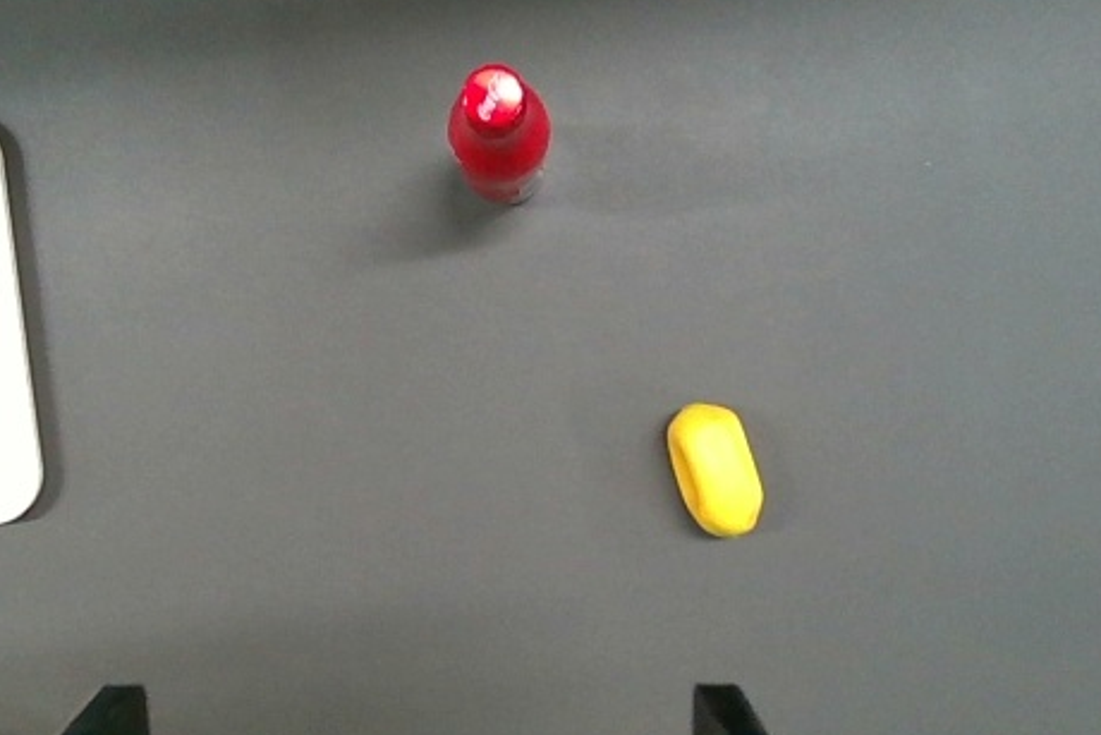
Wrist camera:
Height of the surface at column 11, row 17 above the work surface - 0.0 cm
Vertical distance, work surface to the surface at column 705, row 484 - 3.5 cm
